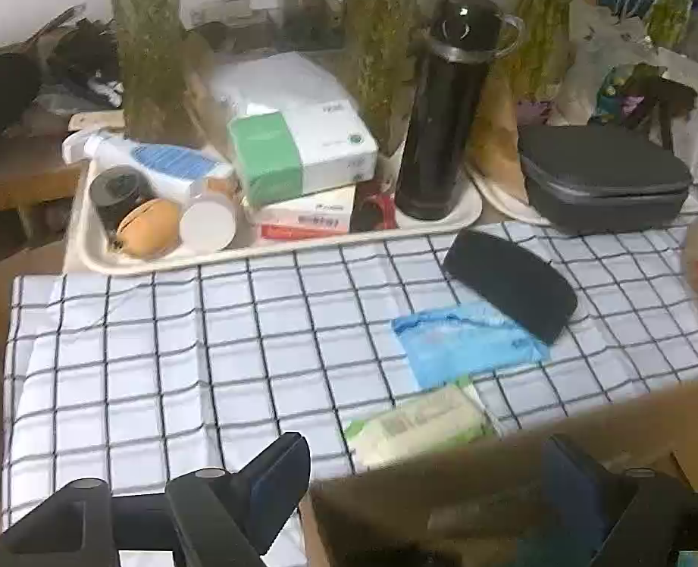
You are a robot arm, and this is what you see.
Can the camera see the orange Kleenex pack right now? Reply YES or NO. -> NO
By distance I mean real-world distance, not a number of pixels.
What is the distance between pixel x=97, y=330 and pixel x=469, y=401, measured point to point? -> 0.322 metres
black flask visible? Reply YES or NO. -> YES
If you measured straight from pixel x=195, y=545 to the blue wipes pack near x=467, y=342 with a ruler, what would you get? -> 0.411 metres
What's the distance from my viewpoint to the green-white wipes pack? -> 0.401 metres
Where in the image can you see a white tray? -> x=281, y=251
